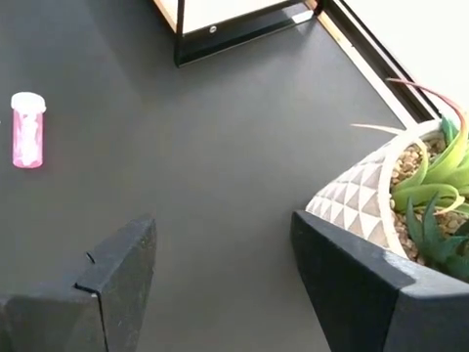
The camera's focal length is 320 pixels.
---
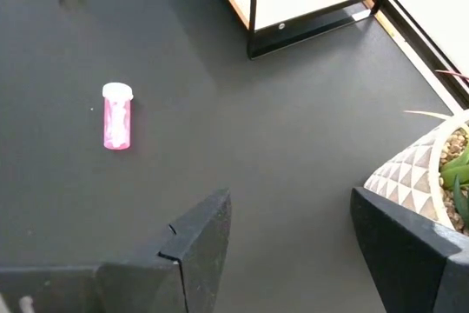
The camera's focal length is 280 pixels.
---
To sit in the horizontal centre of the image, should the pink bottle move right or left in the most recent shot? Right.
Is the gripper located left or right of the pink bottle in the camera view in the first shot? Right.
